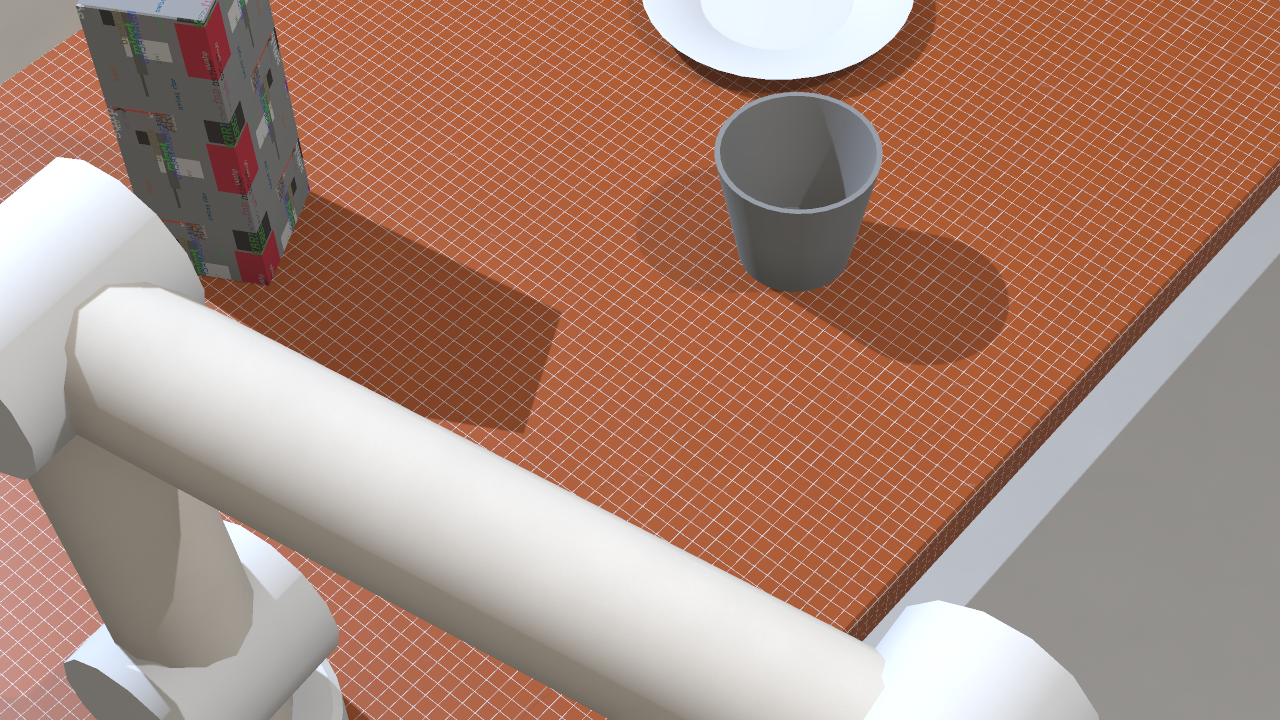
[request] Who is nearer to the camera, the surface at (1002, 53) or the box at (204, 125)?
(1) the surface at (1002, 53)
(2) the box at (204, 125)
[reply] (2)
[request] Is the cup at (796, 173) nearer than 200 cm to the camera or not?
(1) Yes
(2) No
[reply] (1)
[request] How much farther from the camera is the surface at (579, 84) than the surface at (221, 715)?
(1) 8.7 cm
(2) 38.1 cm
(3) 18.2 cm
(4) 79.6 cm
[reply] (2)
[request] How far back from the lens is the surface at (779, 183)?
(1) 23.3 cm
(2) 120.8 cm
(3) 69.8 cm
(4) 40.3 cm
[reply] (2)
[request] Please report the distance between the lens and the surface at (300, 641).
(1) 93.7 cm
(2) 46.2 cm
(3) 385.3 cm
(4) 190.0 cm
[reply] (1)
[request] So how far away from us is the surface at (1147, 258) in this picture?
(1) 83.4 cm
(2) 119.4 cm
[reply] (2)
